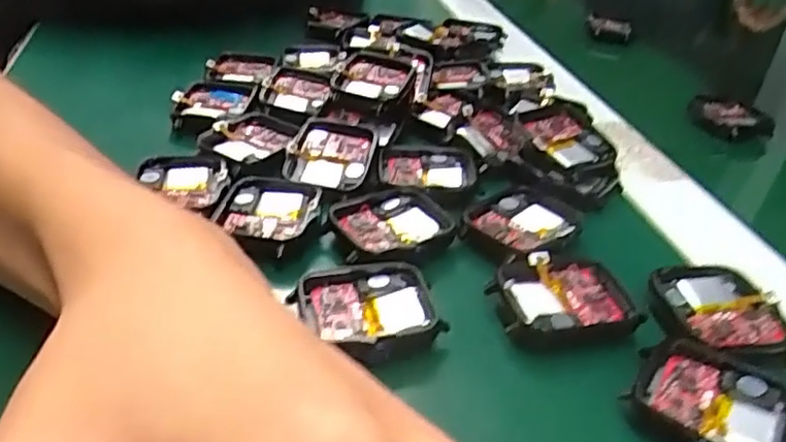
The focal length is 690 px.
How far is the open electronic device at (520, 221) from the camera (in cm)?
27.3
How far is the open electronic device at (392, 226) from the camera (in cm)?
26.7
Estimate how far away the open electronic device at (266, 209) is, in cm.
27.3
